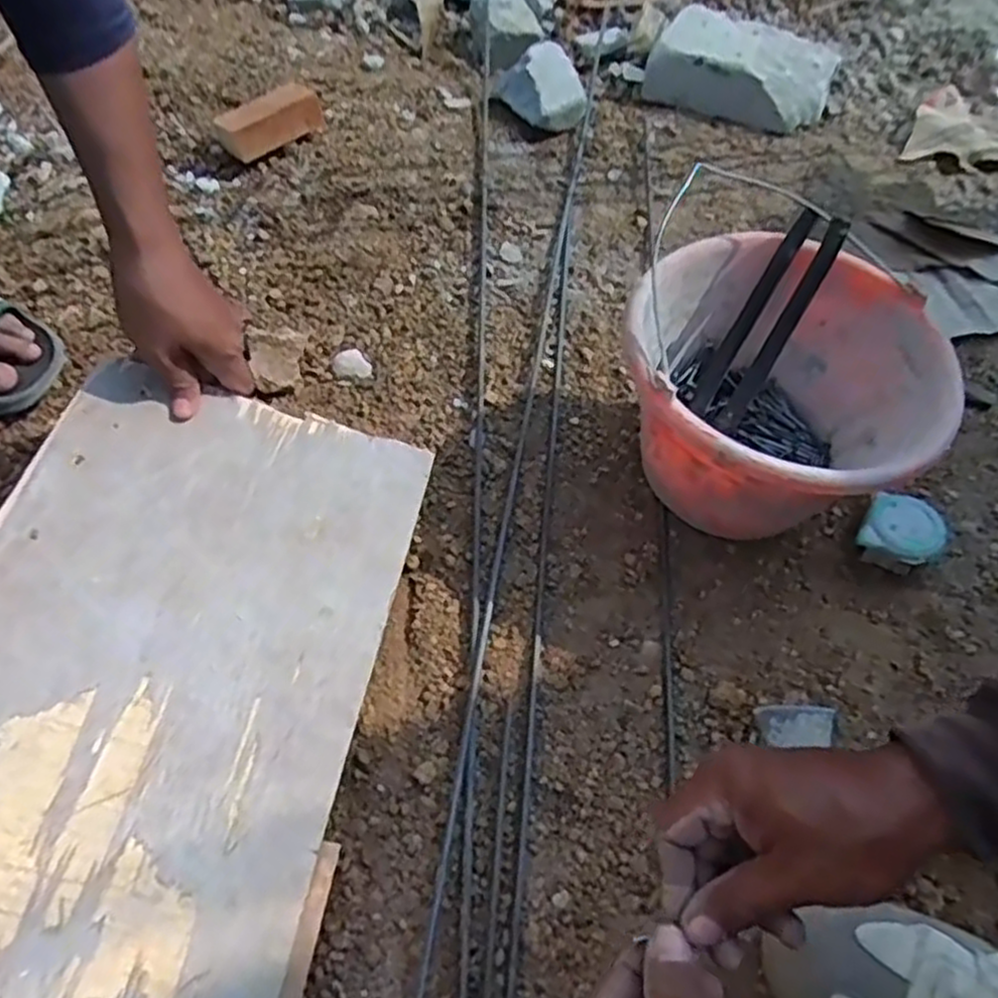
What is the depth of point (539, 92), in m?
0.93
